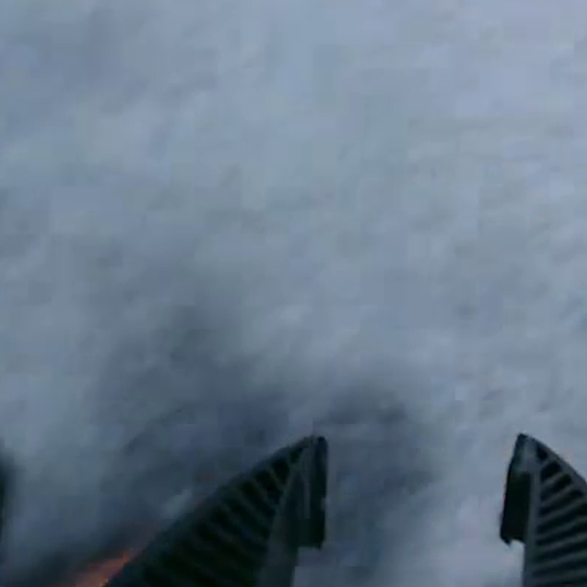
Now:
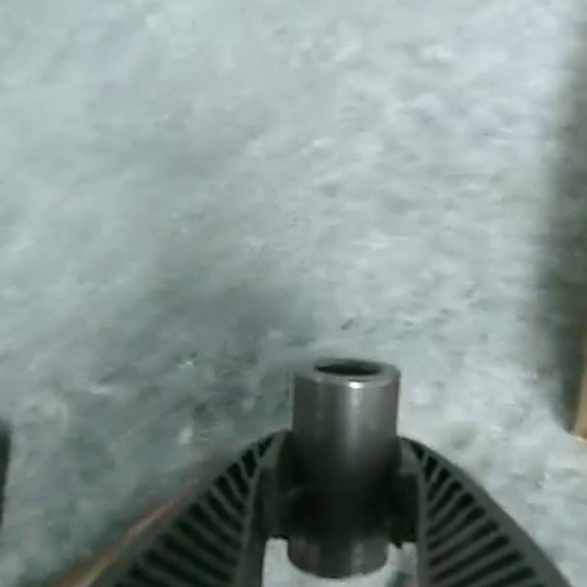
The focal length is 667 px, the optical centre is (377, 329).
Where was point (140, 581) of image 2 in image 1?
on the gripper
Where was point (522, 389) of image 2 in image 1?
out of view
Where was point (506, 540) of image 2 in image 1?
on the gripper
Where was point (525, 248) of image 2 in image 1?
out of view
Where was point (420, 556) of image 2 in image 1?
on the gripper
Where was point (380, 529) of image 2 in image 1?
moved
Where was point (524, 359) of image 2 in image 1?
out of view
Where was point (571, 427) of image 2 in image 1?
out of view
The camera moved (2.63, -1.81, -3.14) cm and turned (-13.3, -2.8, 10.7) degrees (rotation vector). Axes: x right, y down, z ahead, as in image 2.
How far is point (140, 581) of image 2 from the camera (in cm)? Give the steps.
Same point in image 1: it moves with the camera, so can't triangulate
Depth ≈ 8.6 cm
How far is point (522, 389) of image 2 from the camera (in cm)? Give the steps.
Same point in image 1: out of view, so can't triangulate
Depth ≈ 21.2 cm
